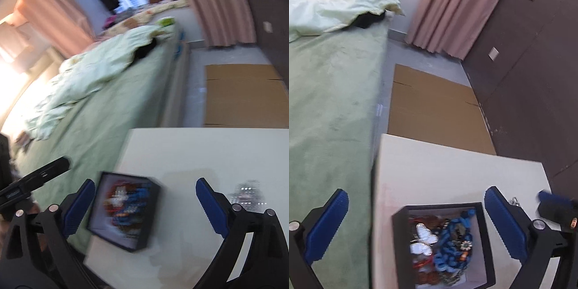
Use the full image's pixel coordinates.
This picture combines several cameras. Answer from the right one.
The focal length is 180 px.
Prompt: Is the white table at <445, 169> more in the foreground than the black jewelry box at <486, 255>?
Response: nope

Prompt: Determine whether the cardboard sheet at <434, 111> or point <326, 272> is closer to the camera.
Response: point <326, 272>

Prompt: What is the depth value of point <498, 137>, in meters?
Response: about 1.147 m

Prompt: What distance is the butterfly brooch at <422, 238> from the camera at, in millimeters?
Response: about 195 mm

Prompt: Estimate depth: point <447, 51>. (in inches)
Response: about 62.4 in

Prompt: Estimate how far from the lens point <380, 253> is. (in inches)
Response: about 7.2 in

